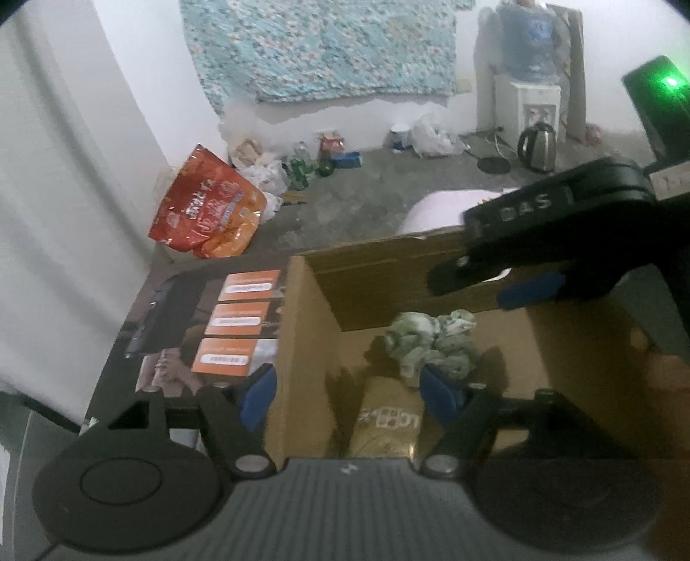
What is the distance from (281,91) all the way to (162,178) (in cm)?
73.6

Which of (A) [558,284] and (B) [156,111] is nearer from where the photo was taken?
(A) [558,284]

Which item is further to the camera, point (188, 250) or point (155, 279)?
point (188, 250)

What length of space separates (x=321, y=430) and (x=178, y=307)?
40.2cm

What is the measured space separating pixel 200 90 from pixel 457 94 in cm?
135.0

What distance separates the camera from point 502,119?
4.176ft

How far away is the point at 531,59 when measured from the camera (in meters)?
0.971

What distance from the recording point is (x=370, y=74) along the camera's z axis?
1.299 m

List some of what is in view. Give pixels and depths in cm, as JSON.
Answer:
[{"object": "gold packet", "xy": [388, 427], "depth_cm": 22.5}, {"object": "kettle", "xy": [537, 147], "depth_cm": 112.5}, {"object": "red snack bag", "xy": [207, 207], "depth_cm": 119.0}, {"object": "dark printed carton", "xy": [203, 328], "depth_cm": 45.6}]

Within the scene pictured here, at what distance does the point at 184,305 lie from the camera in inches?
19.82

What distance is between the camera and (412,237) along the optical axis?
0.807 ft

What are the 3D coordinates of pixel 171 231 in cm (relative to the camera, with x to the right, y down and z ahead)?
(-70.7, -23.7, 111.5)

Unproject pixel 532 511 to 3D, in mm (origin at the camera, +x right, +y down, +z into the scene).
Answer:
(33, 40, 40)

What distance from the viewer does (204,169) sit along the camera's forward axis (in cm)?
114.4

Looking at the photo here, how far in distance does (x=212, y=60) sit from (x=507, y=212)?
1723 millimetres

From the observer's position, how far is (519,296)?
179 millimetres

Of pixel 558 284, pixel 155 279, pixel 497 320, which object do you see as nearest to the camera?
pixel 558 284

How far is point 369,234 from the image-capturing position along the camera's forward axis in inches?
45.87
